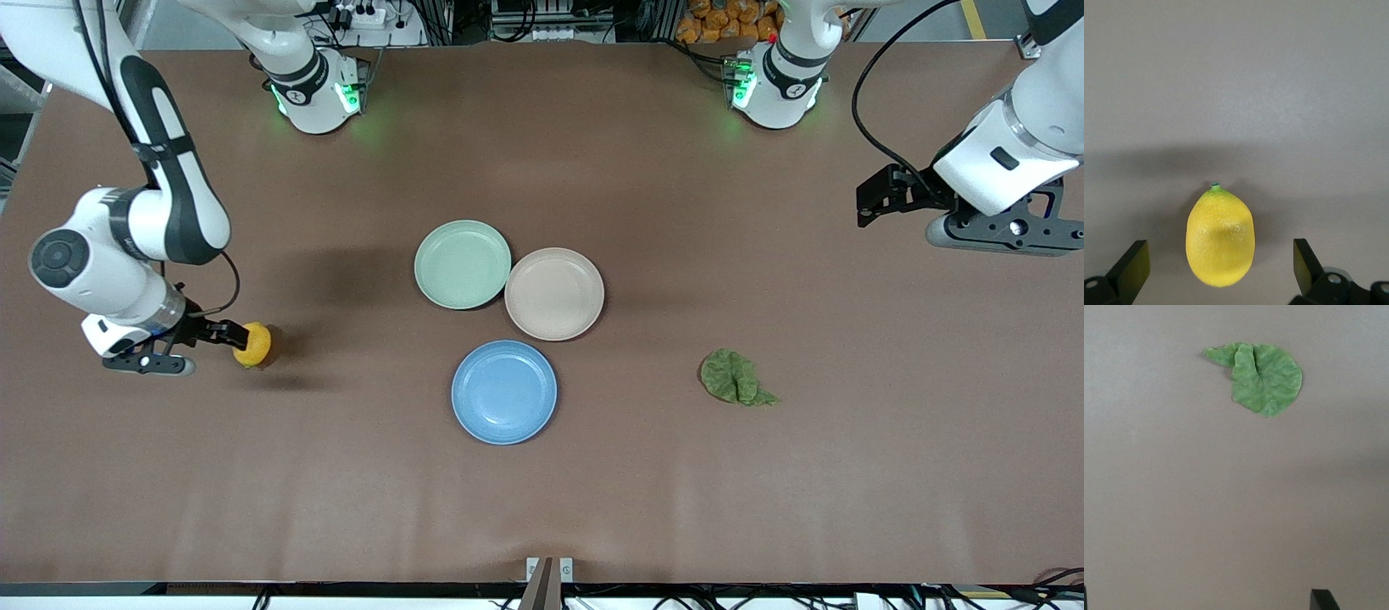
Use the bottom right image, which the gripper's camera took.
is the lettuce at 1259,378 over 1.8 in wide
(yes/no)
yes
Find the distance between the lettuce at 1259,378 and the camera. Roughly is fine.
Somewhere near 22 in.
